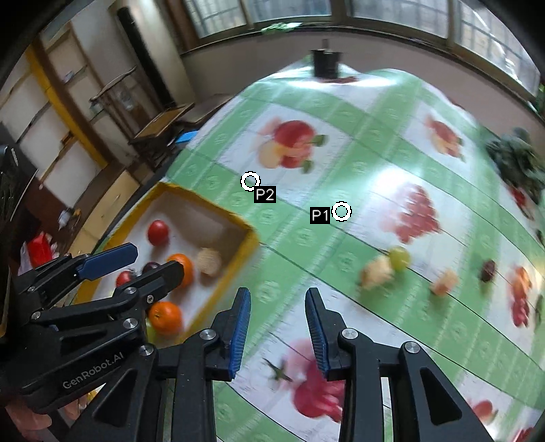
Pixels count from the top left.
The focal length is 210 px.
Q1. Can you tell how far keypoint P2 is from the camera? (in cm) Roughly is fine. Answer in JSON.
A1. {"result_cm": 27}

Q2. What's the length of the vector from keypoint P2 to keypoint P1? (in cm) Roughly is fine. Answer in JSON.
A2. {"result_cm": 12}

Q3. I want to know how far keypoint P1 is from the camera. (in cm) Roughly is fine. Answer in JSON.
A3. {"result_cm": 23}

